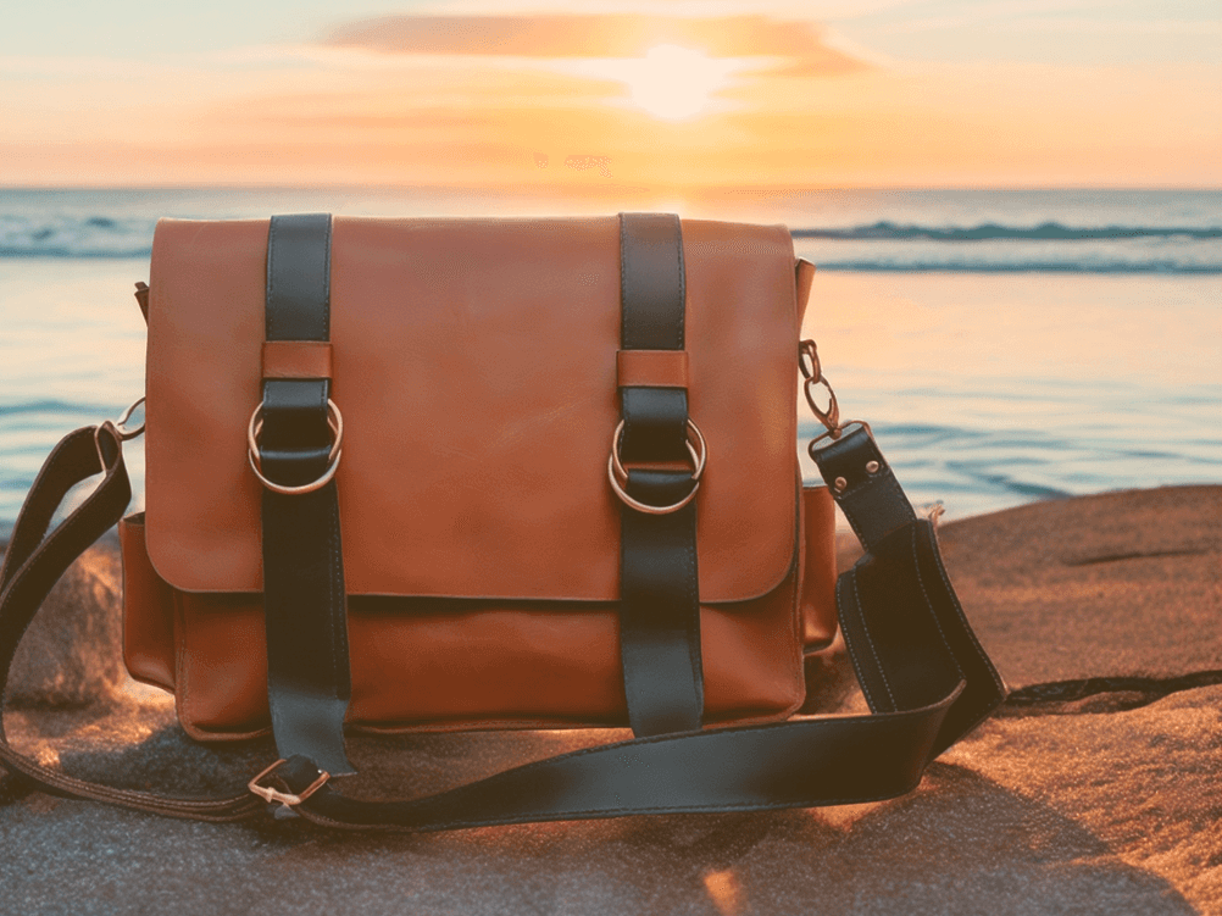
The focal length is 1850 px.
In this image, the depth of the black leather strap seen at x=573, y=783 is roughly 93.5 centimeters.
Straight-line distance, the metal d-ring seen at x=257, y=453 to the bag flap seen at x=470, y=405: 12.1 centimeters.
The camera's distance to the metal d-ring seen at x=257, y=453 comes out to 102.4 centimeters.
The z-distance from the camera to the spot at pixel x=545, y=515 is 103.1 centimeters.
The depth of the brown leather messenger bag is 103.1 centimeters.
